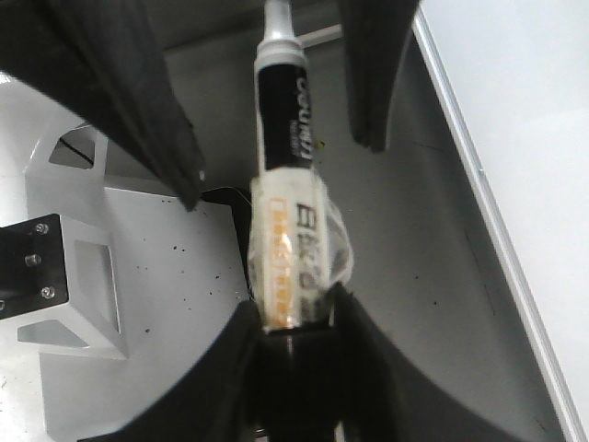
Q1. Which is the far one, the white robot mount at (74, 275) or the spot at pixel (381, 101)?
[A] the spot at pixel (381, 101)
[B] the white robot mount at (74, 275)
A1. B

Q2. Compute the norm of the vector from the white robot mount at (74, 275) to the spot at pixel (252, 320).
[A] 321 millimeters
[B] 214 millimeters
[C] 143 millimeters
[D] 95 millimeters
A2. A

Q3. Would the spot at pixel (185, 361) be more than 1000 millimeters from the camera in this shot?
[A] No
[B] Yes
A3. A

